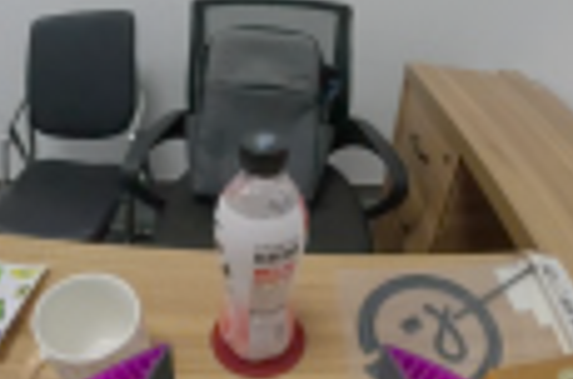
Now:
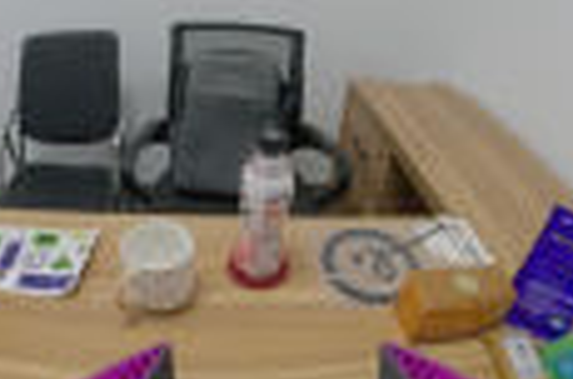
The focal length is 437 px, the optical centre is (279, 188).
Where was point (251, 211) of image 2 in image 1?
[232, 267]
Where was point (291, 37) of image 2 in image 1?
[335, 12]
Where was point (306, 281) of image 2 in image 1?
[333, 365]
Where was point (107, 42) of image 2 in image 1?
[121, 23]
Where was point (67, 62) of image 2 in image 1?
[77, 46]
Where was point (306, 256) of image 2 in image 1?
[335, 321]
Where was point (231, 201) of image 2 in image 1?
hidden
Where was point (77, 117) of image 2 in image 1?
[89, 108]
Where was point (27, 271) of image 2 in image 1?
out of view
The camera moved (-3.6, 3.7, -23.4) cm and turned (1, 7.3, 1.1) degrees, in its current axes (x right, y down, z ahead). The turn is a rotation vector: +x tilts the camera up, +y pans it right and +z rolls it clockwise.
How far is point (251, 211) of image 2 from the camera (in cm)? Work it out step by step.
Same point in image 1: (232, 267)
Lens distortion: small
Without the rotation = (232, 267) rotated by (-1, -7.3, -1.1) degrees = (176, 278)
Shift in x = 176 - 251 = -75 px
Pixels from centre = 176 - 279 = -103 px
Depth = (focal length * move right - pixels from centre * move ahead) / shift = (437 * (-3.6) - (-103) * (-23.4)) / (-75) = (-1573.2 - 2410.2) / (-75) = -3983.4 / (-75) = 53.1 cm
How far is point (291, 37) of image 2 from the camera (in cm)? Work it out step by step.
Same point in image 1: (335, 12)
Lens distortion: too large to triangulate
Depth by eye: about 132.5 cm
